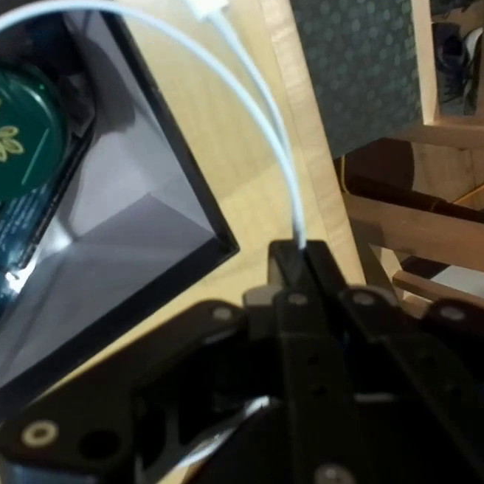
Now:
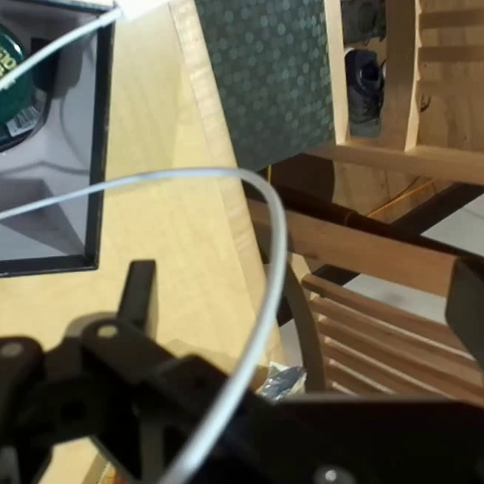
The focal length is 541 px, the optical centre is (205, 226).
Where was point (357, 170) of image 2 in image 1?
[439, 154]
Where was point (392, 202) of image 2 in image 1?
[479, 188]
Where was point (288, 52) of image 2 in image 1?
[369, 22]
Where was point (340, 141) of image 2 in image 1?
[428, 121]
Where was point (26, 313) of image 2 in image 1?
hidden
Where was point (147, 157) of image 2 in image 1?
[223, 140]
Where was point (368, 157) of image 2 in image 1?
[463, 137]
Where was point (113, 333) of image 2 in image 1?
on the gripper
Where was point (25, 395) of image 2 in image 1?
on the gripper
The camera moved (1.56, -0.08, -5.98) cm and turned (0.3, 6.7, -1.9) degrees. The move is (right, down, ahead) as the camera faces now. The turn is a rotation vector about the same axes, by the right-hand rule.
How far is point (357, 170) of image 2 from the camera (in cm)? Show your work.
Same point in image 1: (439, 154)
Lens distortion: small
Corrected for the turn = (439, 154) rotated by (-0.3, -6.7, 1.9) degrees = (369, 166)
Shift in x = 369 - 357 = 12 px
Pixels from centre = 369 - 205 = 164 px
Depth = (focal length * move right - pixels from centre * move ahead) / shift = (541 * 1.56 - 164 * (-5.98)) / 12 = (843.96 - (-980.72)) / 12 = 1824.68 / 12 = 152.1 cm
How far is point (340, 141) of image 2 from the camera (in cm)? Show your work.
Same point in image 1: (428, 121)
Lens distortion: small
Corrected for the turn = (428, 121) rotated by (-0.3, -6.7, 1.9) degrees = (360, 134)
Shift in x = 360 - 340 = 20 px
Pixels from centre = 360 - 205 = 155 px
Depth = (focal length * move right - pixels from centre * move ahead) / shift = (541 * 1.56 - 155 * (-5.98)) / 20 = (843.96 - (-926.9)) / 20 = 1770.86 / 20 = 88.5 cm
